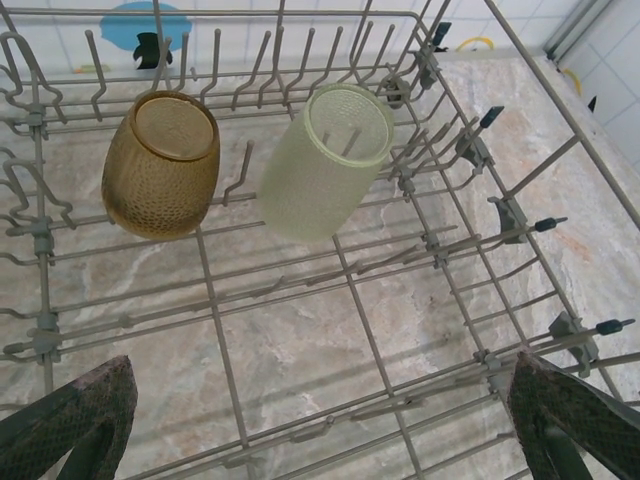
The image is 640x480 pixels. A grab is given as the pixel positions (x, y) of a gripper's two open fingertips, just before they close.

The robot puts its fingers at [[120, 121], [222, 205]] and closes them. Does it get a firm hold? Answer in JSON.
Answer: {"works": true}

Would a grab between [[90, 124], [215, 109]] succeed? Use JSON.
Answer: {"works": false, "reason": "slips"}

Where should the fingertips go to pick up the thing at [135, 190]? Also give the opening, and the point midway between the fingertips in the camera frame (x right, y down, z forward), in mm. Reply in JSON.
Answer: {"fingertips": [[98, 166], [228, 146]], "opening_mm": 77, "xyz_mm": [-93, -53, 240]}

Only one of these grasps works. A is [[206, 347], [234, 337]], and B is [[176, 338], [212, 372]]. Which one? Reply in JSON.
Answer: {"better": "A", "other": "finger_hits_object"}

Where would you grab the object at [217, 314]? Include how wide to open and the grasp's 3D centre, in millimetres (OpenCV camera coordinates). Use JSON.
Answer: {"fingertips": [[189, 331], [255, 363]], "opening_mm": 56, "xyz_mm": [-74, 81, 300]}

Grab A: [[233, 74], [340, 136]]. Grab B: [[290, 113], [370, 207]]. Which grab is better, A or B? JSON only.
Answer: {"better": "B", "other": "finger_hits_object"}

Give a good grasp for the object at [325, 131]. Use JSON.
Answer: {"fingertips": [[269, 127], [394, 176]]}

